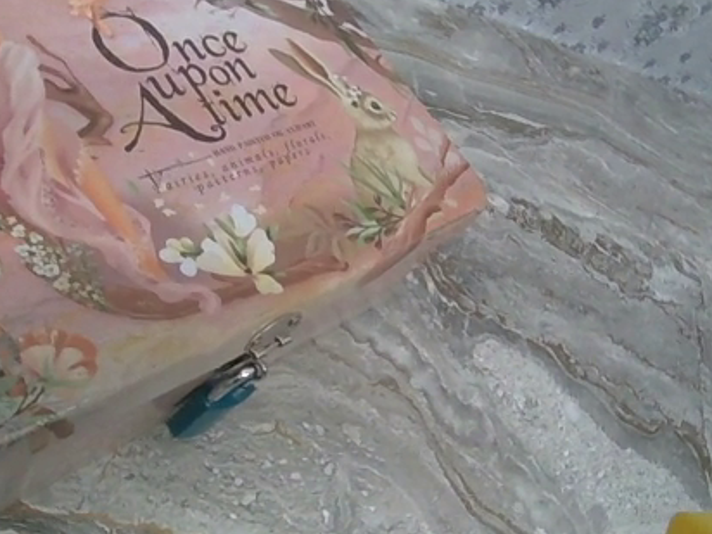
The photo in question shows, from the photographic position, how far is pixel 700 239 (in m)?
0.530

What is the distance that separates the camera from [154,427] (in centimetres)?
24.4

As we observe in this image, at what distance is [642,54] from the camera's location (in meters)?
0.656

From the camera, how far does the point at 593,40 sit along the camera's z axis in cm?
63.0

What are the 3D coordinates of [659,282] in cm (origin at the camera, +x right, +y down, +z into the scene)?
(20.4, 1.1, 47.1)

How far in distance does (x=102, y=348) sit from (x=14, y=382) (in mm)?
23

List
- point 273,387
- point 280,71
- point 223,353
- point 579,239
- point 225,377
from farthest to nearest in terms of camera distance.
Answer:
point 579,239 > point 273,387 > point 280,71 > point 225,377 > point 223,353

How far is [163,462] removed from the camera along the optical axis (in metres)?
0.246

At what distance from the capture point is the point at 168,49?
0.778 feet

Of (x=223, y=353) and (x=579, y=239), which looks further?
(x=579, y=239)

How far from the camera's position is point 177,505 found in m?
0.240

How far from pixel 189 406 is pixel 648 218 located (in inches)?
15.59

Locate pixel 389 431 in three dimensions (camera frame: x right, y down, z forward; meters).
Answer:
(0.015, 0.073, 0.302)

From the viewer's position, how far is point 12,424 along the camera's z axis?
14.8 cm

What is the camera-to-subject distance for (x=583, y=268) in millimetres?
437

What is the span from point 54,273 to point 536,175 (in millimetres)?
361

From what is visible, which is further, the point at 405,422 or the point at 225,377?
the point at 405,422

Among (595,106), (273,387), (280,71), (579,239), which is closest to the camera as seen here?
(280,71)

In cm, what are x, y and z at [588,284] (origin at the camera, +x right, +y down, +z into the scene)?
(14.4, 1.1, 43.2)

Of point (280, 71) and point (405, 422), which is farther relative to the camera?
point (405, 422)

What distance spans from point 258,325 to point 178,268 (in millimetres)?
28

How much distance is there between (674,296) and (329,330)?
0.915 ft
